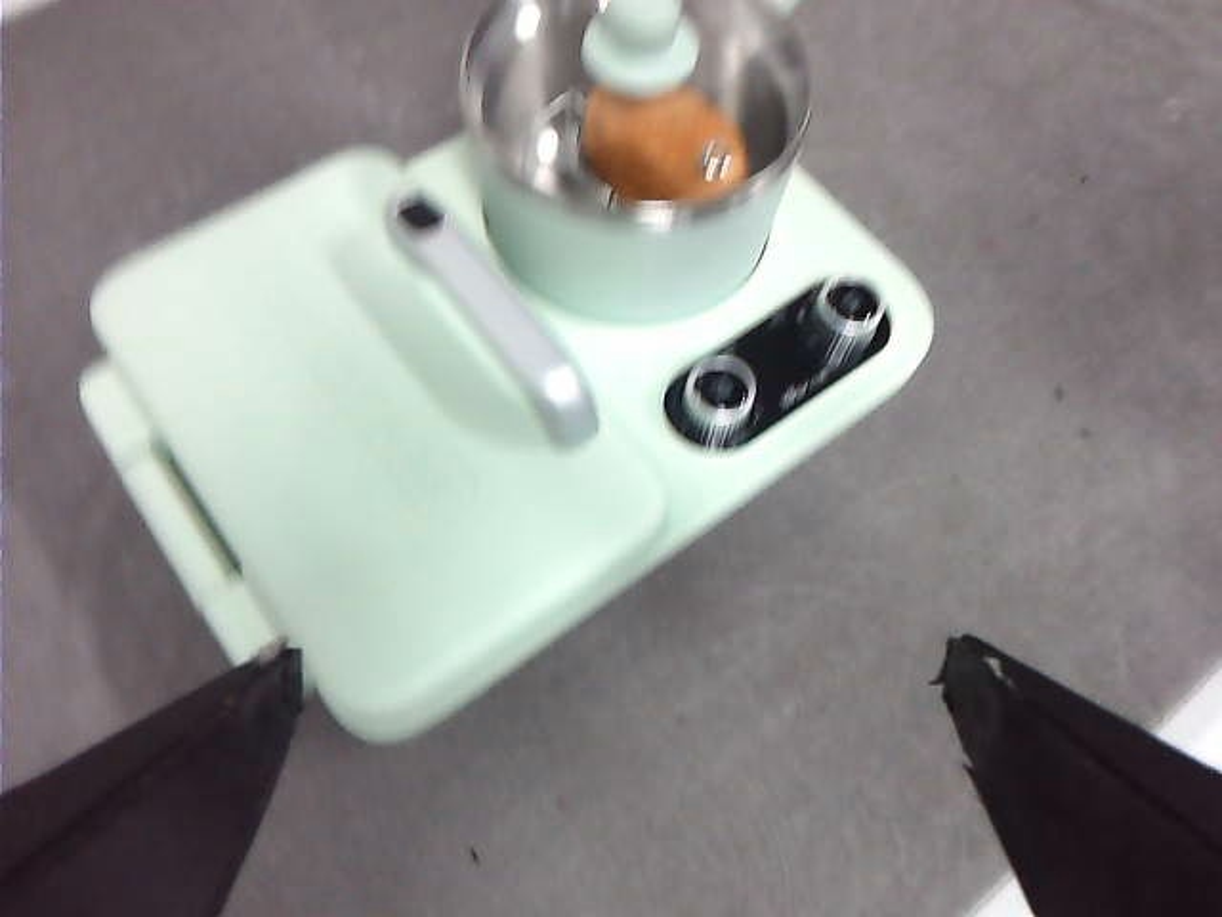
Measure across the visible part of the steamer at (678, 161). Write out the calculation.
Physical size ≈ 14.3 cm
Edge pixels: (472, 161), (797, 161)
Apparent size = 797 - 472 = 325 px
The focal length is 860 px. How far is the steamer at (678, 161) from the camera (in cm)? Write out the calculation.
Distance = focal length * physical size / apparent size = 860 * 14.3 / 325 = 37.8 cm
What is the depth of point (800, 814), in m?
0.41
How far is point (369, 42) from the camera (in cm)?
58.4
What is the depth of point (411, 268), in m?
0.41
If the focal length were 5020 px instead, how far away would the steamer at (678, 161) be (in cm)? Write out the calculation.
Distance = focal length * physical size / apparent size = 5020 * 14.3 / 325 = 220.9 cm
